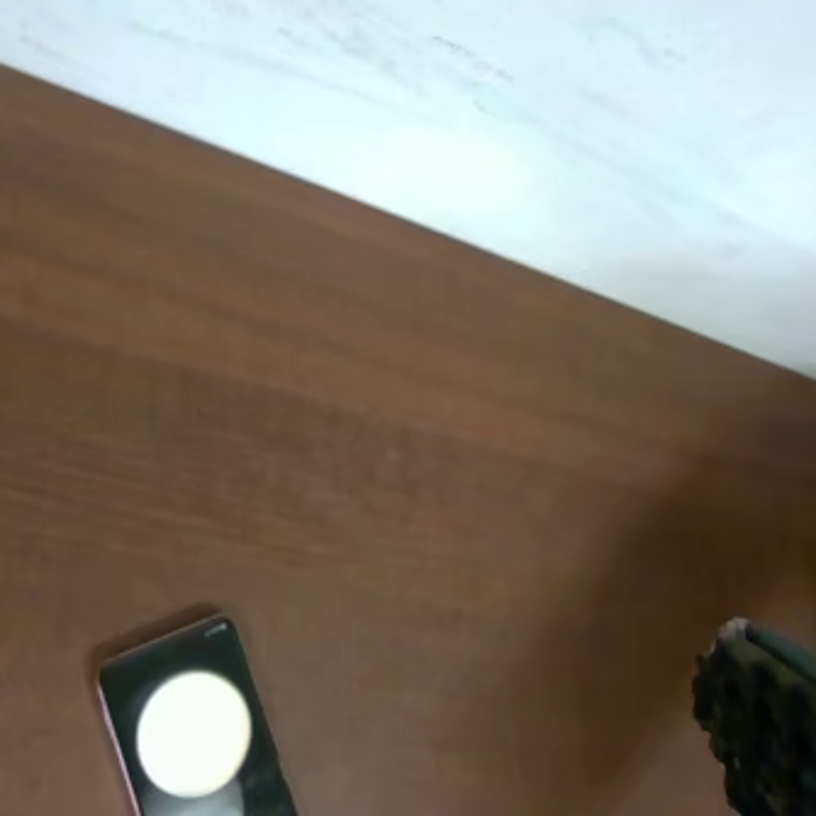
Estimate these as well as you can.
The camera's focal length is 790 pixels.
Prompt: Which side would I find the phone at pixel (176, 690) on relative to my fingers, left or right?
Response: Left, I think.

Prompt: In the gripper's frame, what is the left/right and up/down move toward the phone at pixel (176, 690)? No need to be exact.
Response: Move 0.09 m left and 0.23 m down.

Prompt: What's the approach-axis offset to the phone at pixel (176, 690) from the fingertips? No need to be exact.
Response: 0.21 m along the approach axis.

